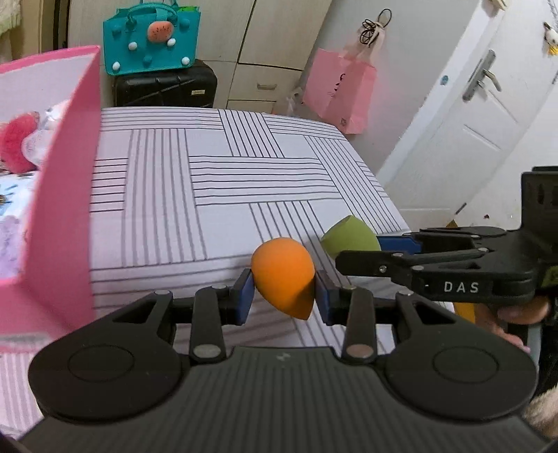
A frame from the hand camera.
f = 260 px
Prompt: In terms of distance from the camera, does the surface at x=237, y=105 exceed the surface at x=201, y=113? Answer in JSON.
Response: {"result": true}

Prompt: Depth of the surface at x=299, y=151 from the viewer (mm)? Answer in JSON.
Response: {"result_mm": 355}

Prompt: Which is closer to where the photo was taken from, the surface at x=271, y=81 or the surface at x=476, y=289? Answer in JSON.
Response: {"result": "surface at x=476, y=289"}

Prompt: depth of the surface at x=112, y=339
Measure in mm. Answer in JSON.
Response: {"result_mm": 53}

Prompt: what is distance between the surface at x=201, y=113 and the surface at x=112, y=339
Measure in mm. Answer in JSON.
Response: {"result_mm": 349}

Prompt: how far the surface at x=299, y=151 from the surface at x=410, y=126
Measure in mm. Answer in JSON.
Response: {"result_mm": 534}

Prompt: Under 400 mm from the camera, the surface at x=410, y=126? Answer in JSON.
Response: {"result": false}

